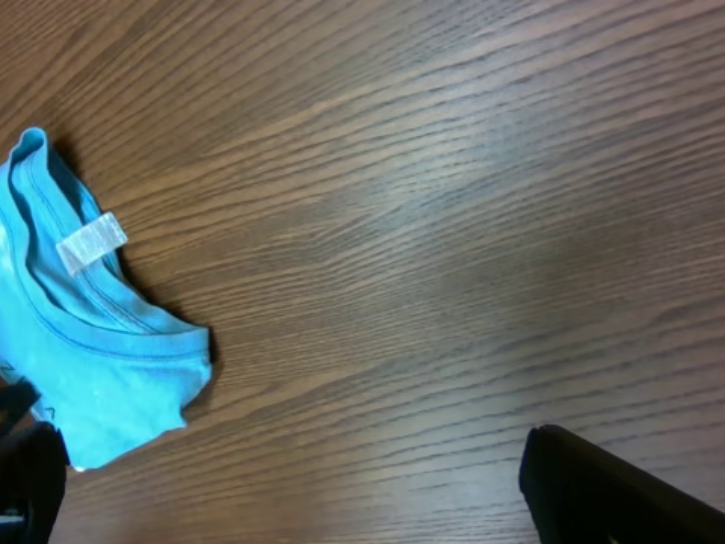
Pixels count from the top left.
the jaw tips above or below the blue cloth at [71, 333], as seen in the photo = Below.
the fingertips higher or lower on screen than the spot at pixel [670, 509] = Higher.
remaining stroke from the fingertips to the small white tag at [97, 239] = 26 cm.
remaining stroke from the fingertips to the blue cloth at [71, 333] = 22 cm.
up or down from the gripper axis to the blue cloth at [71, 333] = Down.
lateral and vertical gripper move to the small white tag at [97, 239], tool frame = Left: 15 cm, then down: 6 cm.
